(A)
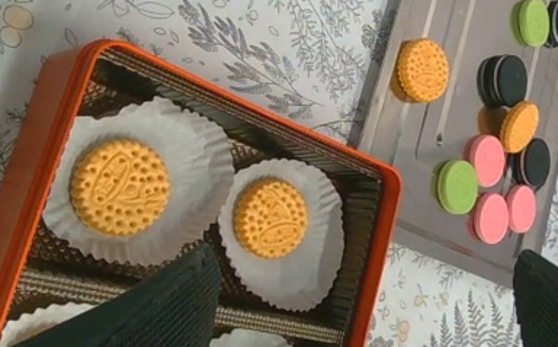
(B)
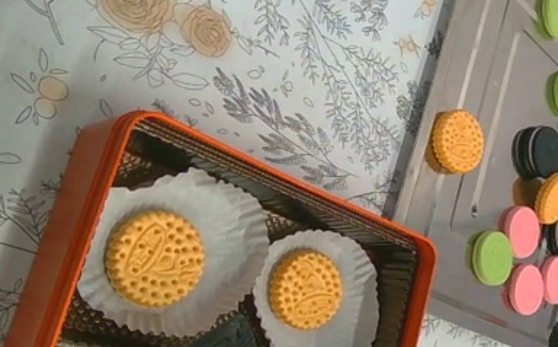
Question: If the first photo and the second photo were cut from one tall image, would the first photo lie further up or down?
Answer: down

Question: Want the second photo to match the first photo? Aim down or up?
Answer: down

